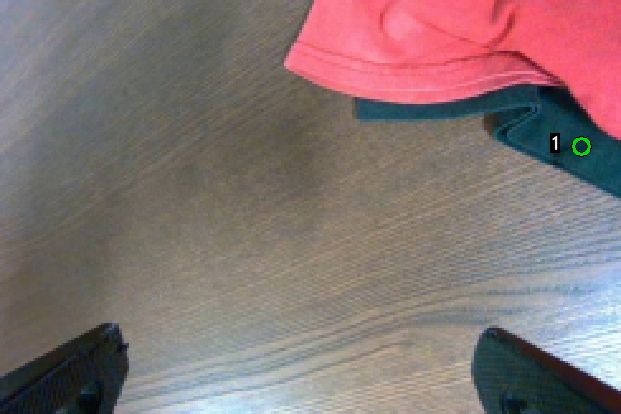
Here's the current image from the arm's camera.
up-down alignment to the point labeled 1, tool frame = up by 1 in
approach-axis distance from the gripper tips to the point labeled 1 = 4 in
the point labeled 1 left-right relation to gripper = right
